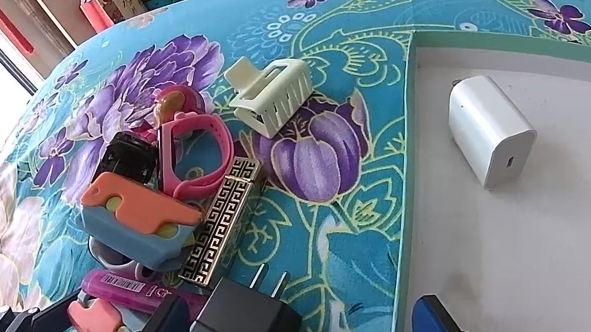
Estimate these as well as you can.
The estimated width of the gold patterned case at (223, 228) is 22mm.
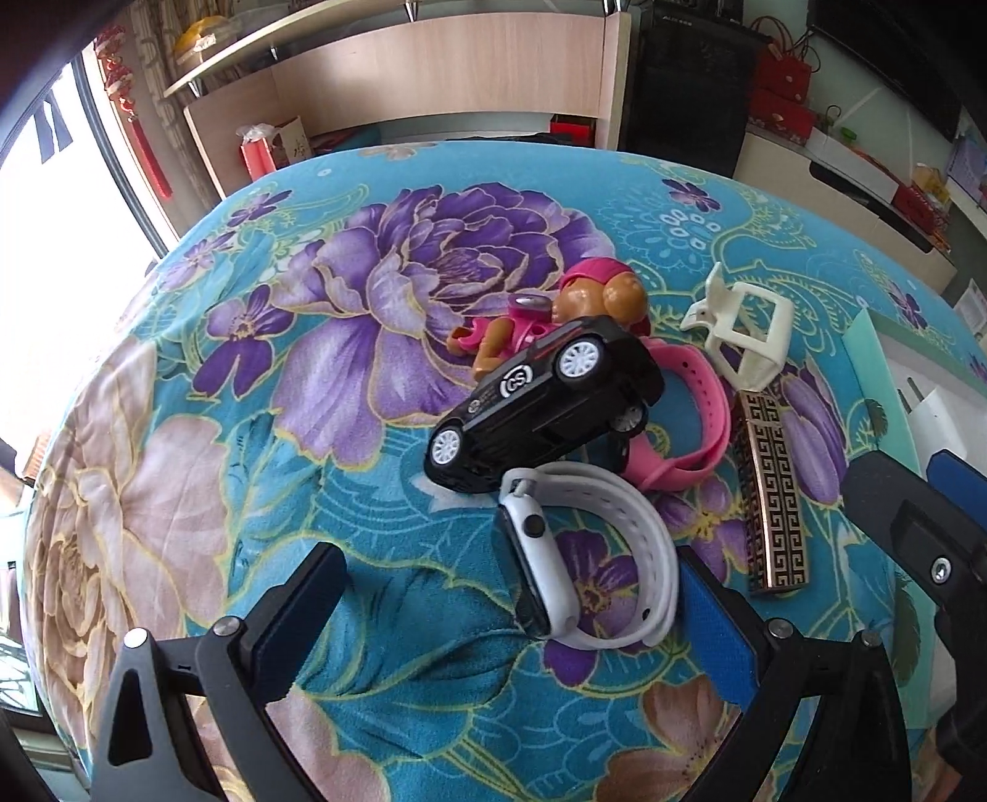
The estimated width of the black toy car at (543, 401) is 32mm.
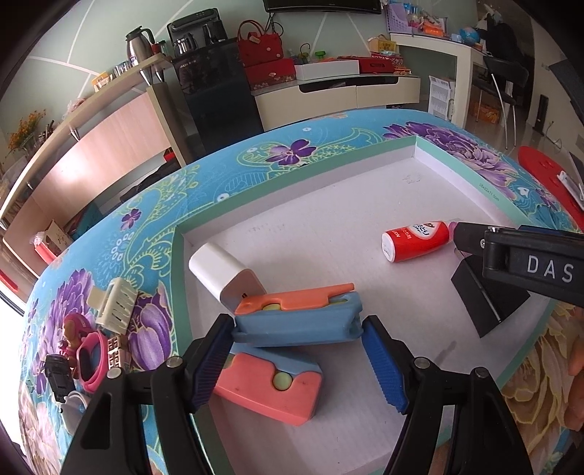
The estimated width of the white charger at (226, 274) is 25mm.
